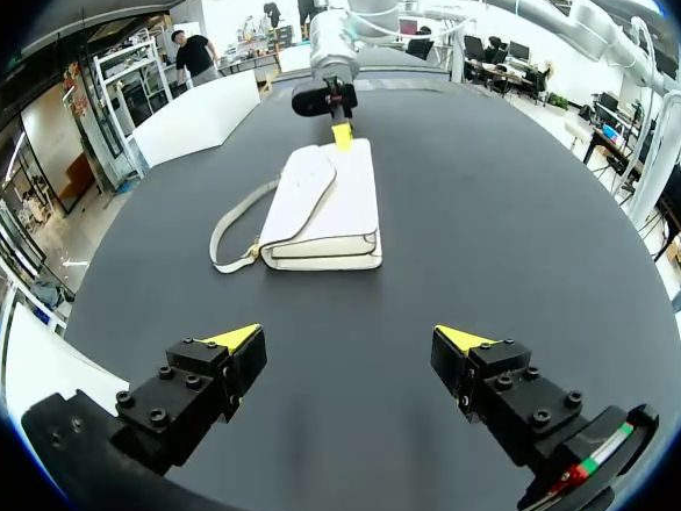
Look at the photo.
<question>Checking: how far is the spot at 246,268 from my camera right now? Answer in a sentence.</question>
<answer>The distance from the camera to the spot at 246,268 is 11.9 inches.</answer>
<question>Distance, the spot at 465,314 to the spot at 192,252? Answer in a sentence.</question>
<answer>The vector from the spot at 465,314 to the spot at 192,252 has a length of 15.0 inches.</answer>
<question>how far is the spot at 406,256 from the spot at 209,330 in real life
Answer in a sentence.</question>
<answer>From the spot at 209,330 to the spot at 406,256 it is 10.0 inches.</answer>
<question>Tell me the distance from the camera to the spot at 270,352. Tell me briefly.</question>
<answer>The camera depth at the spot at 270,352 is 9.2 inches.</answer>
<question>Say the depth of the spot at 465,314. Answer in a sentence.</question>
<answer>The range from the camera to the spot at 465,314 is 9.3 inches.</answer>
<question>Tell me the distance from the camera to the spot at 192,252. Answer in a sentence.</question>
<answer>Seen from the camera, the spot at 192,252 lies at a depth of 13.1 inches.</answer>
